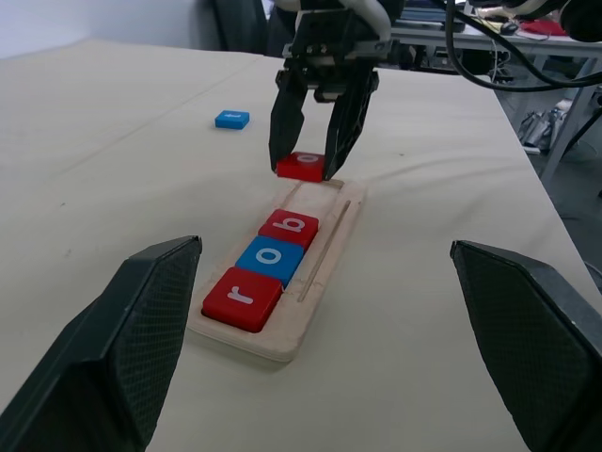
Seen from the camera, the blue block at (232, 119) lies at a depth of 40.2 centimetres.
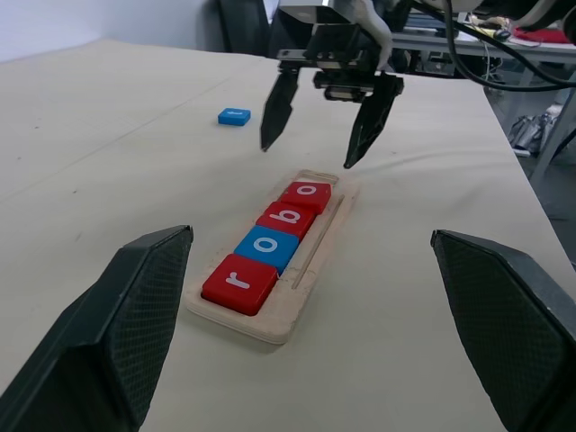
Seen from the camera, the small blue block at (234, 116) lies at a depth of 40.3 centimetres.
